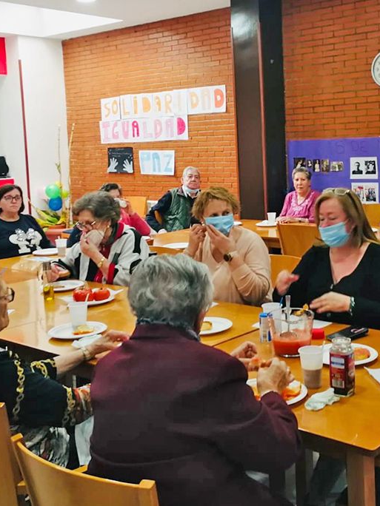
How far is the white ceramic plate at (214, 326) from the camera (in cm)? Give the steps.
Edge pixels: (201, 326), (232, 326)
Real size ~ 13.2 cm
Size in pixels = 232 - 201 = 31 px
Focal length ~ 670 px
Distance from the camera = focal length * real size / size in pixels = 670 * 13.2 / 31 = 285.3 cm
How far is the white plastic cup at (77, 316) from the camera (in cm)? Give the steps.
Edge pixels: (74, 301), (74, 328)
Real size ~ 11.4 cm
Size in pixels = 328 - 301 = 27 px
Distance from the camera = focal length * real size / size in pixels = 670 * 11.4 / 27 = 282.9 cm
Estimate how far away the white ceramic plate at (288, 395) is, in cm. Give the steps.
Edge pixels: (250, 387), (307, 390)
Real size ~ 17.6 cm
Size in pixels = sqrt((307 - 250)**2 + (390 - 387)**2) = 57 px
Distance from the camera = focal length * real size / size in pixels = 670 * 17.6 / 57 = 206.9 cm
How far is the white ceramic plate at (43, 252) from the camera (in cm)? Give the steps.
Edge pixels: (32, 254), (57, 251)
Real size ~ 19.6 cm
Size in pixels = sqrt((57 - 32)**2 + (254 - 251)**2) = 25 px
Distance from the camera = focal length * real size / size in pixels = 670 * 19.6 / 25 = 525.3 cm
